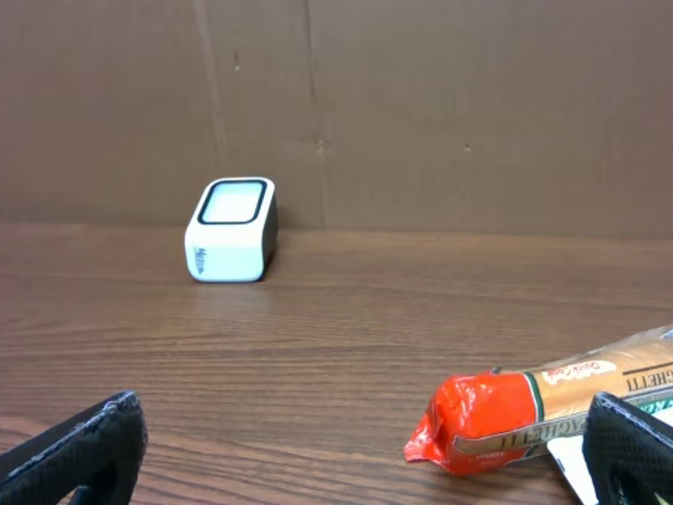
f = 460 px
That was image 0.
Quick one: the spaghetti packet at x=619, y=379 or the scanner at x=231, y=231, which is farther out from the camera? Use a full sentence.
Of the scanner at x=231, y=231 and the spaghetti packet at x=619, y=379, the more distant from the viewpoint is the scanner.
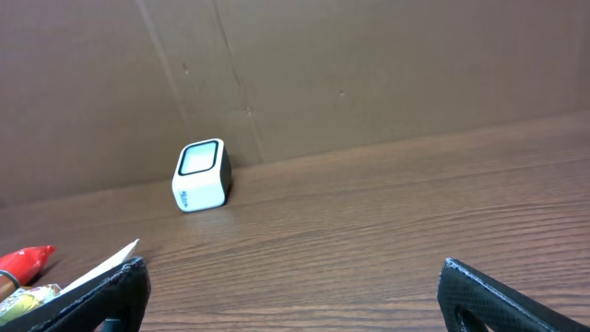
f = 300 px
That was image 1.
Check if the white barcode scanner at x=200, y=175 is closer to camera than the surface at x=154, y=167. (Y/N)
Y
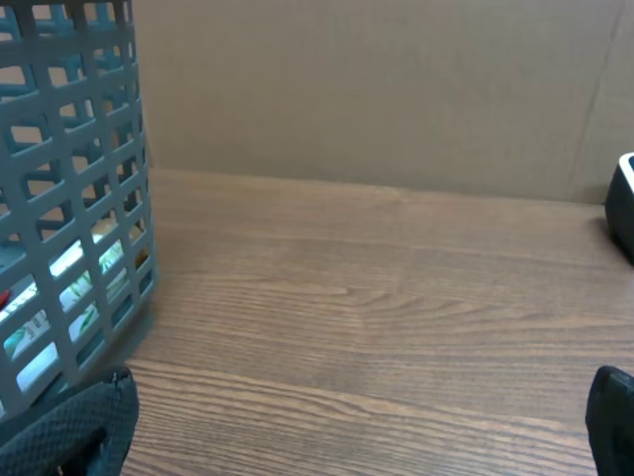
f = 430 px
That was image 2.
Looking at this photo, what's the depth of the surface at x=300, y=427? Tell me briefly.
The scene depth at the surface at x=300, y=427 is 0.281 m.
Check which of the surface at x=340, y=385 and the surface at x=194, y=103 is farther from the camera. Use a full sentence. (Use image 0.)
Of the two, the surface at x=340, y=385 and the surface at x=194, y=103, the farther is the surface at x=194, y=103.
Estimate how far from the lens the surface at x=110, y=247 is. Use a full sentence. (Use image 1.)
The distance from the camera to the surface at x=110, y=247 is 0.495 m.
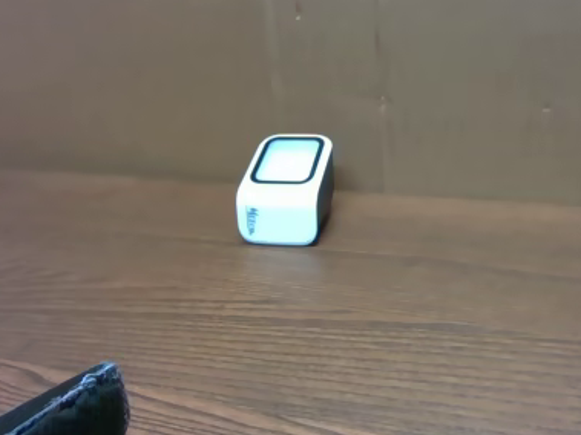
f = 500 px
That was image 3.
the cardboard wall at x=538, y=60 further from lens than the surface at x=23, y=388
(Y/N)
Y
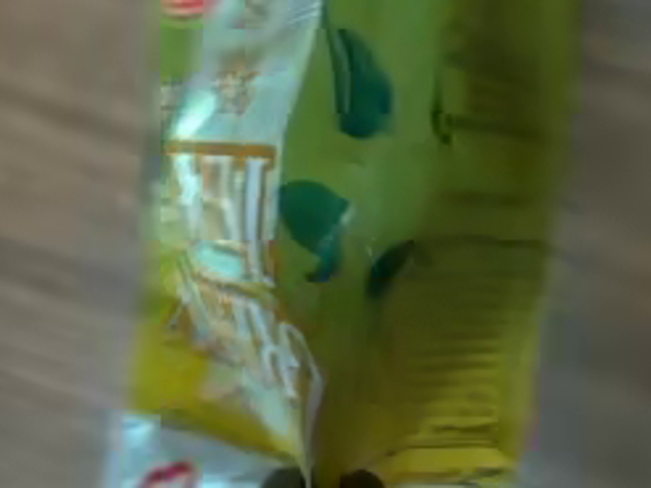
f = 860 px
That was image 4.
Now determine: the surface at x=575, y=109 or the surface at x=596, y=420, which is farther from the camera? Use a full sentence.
Of the pair the surface at x=575, y=109 and the surface at x=596, y=420, the one farther out is the surface at x=596, y=420.
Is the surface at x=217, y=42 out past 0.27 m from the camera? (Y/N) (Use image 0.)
Y
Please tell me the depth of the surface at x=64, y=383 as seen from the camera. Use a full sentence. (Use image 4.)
Measured from the camera, the surface at x=64, y=383 is 0.204 m away.
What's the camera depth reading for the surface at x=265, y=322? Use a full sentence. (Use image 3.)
The camera's distance to the surface at x=265, y=322 comes out to 0.428 m.
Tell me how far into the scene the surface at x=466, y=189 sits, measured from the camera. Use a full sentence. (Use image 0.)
The z-distance from the camera to the surface at x=466, y=189 is 0.586 m.
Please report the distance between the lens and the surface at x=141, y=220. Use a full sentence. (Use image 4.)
As far as I can tell, the surface at x=141, y=220 is 0.183 m from the camera.
